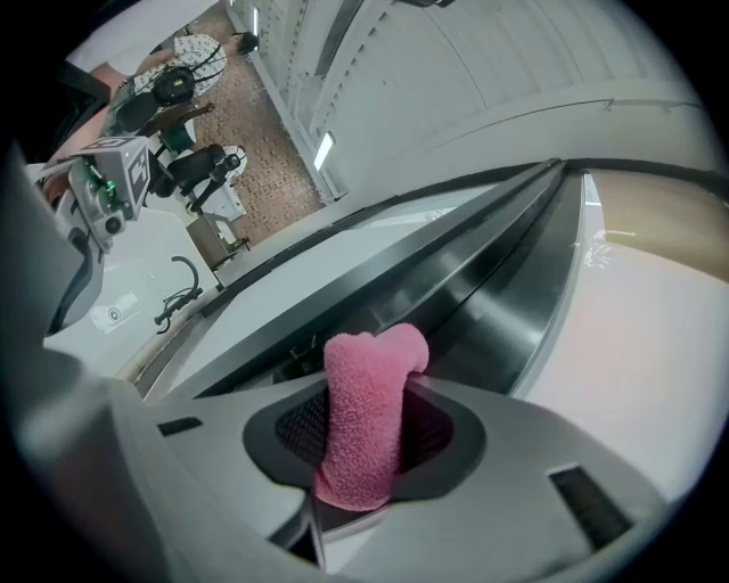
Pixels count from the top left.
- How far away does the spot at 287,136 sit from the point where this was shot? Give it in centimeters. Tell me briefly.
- It's 268.1 cm away.
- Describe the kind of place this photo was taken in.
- It is an indoor room with white walls, a brick-patterned area and bright strip lights.
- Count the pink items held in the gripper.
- There is one pink item in the gripper.
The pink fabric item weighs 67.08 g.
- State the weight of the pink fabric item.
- The pink fabric item weighs 67.08 g.
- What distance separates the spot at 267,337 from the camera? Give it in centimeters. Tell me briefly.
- I'd say 14.3 cm.
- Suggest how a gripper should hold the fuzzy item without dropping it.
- Close the jaws firmly around the thick middle of the soft fabric, since it will compress without being damaged.
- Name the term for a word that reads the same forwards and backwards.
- Such a word is called a palindrome.
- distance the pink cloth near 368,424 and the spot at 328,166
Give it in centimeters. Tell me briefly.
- ~372.5 cm
